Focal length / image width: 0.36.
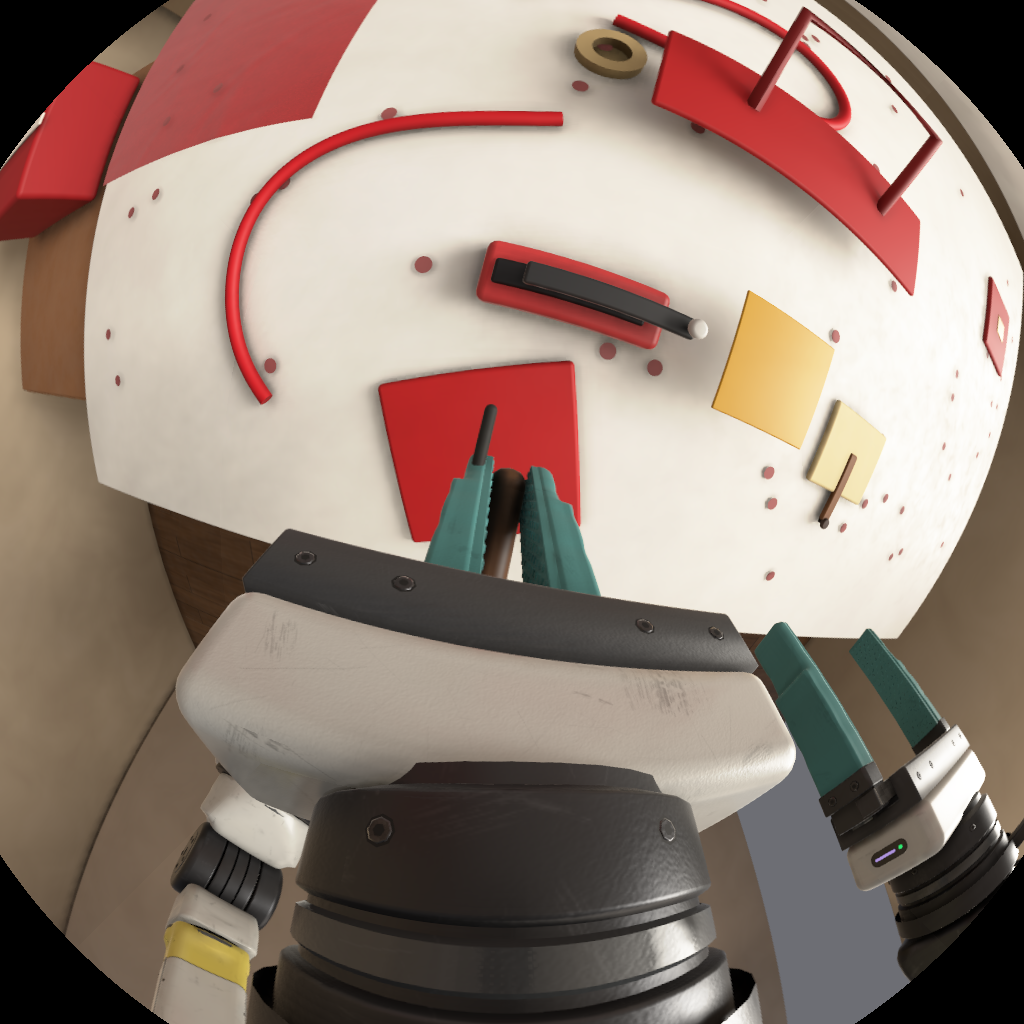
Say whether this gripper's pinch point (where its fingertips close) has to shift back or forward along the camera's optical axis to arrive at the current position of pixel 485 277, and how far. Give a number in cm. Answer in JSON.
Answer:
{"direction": "forward", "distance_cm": 6.9}

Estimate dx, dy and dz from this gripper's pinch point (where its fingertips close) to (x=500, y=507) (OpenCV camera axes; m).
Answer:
(-0.003, 0.013, -0.017)

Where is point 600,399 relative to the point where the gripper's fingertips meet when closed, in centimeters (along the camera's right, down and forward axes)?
(8.5, -9.0, 14.2)

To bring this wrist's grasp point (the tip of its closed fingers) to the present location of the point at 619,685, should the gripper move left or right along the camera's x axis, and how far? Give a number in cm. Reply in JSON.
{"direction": "right", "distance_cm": 2.1}

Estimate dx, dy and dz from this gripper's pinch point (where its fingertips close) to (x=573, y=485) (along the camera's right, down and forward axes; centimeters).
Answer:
(6.2, -1.1, 17.2)

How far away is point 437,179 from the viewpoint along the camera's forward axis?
9.03 inches

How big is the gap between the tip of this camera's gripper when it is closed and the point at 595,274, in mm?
200

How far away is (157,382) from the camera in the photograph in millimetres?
294

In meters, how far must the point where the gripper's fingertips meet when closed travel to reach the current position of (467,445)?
0.164

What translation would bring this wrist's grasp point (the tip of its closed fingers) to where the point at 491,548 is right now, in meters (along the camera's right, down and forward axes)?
(-0.007, 0.031, -0.019)

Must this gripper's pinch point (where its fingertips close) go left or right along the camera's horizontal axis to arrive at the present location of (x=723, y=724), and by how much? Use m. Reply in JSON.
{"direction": "right", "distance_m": 0.040}

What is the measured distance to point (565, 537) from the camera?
122mm

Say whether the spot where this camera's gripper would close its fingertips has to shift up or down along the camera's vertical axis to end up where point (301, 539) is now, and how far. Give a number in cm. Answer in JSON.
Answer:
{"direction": "down", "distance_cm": 2.1}

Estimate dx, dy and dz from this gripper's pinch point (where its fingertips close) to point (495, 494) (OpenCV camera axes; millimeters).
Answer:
(-5, 7, -16)

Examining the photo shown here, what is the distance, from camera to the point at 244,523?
1.269 feet

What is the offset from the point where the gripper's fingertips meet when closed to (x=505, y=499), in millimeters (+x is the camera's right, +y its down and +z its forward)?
(0, 9, -17)

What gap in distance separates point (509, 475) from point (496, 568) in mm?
43

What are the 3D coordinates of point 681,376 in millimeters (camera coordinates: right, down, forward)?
(162, -130, 315)
